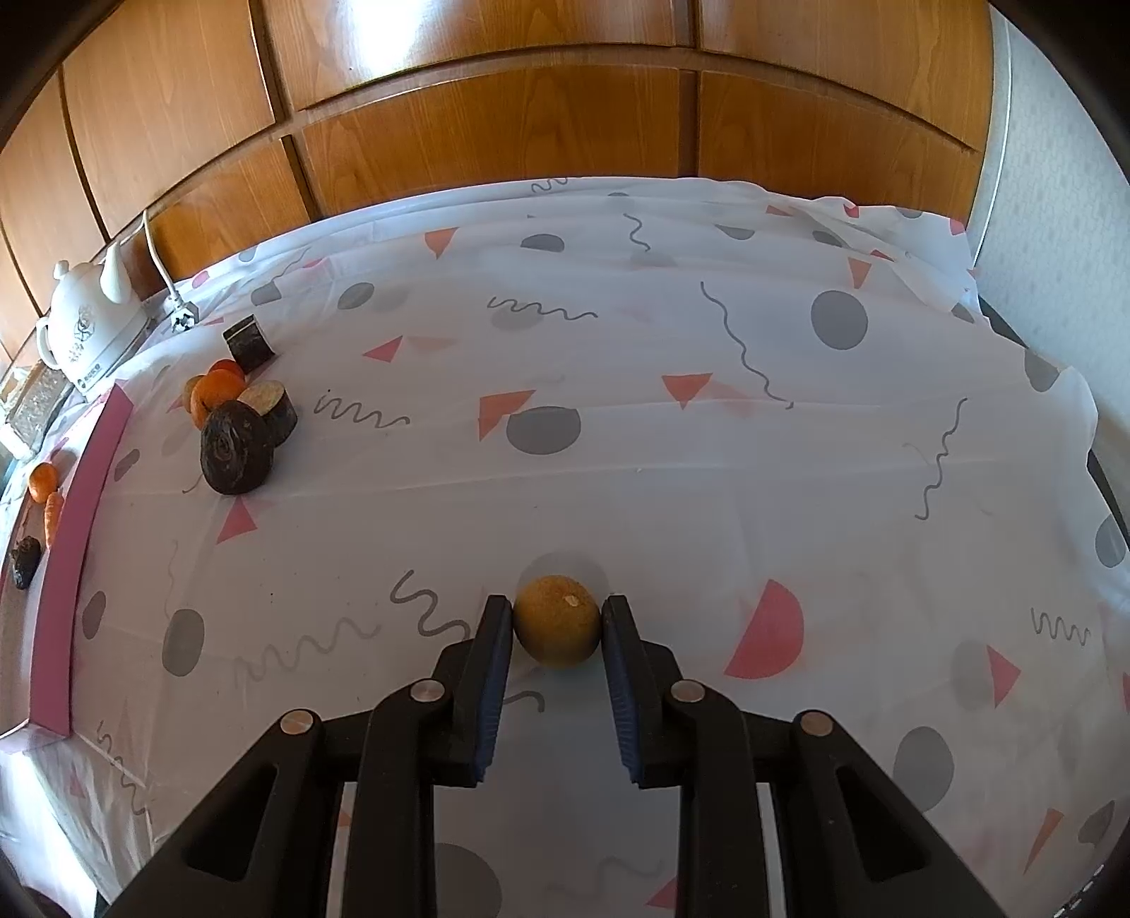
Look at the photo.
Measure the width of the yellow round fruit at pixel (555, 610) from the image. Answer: roughly 0.9 in
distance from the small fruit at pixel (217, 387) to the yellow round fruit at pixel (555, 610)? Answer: I get 8.5 in.
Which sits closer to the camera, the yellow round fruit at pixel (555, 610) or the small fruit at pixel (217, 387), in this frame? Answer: The yellow round fruit is nearer the lens.
